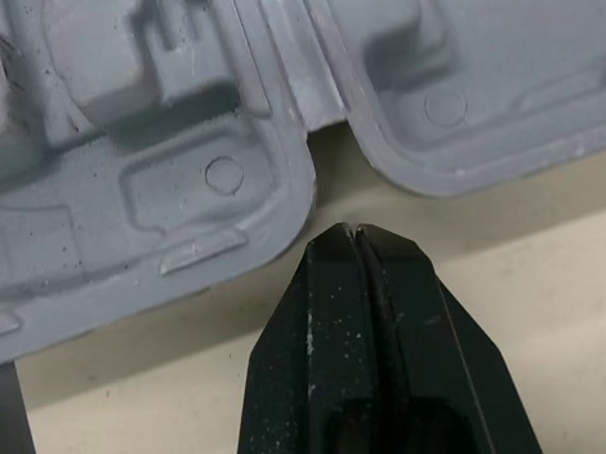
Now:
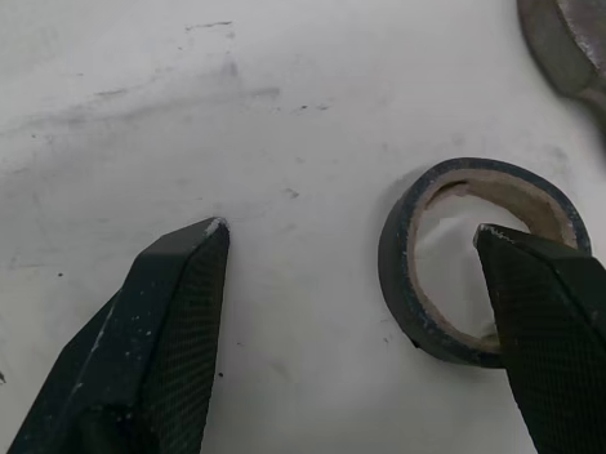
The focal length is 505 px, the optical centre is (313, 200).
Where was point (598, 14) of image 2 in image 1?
out of view
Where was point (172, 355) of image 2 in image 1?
on the gripper
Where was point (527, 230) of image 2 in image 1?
out of view
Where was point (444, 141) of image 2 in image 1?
out of view
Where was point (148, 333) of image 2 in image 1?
on the gripper
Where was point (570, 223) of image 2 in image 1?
out of view
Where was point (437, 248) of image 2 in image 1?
out of view
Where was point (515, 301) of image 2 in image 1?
on the gripper
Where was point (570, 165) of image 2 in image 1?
out of view
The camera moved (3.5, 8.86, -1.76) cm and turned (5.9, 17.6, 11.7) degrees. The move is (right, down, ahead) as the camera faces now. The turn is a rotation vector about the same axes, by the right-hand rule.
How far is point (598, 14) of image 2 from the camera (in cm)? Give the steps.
Same point in image 1: out of view, so can't triangulate
Depth ≈ 11.8 cm
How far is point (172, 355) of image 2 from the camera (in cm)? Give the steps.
Same point in image 1: it moves with the camera, so can't triangulate
Depth ≈ 6.7 cm
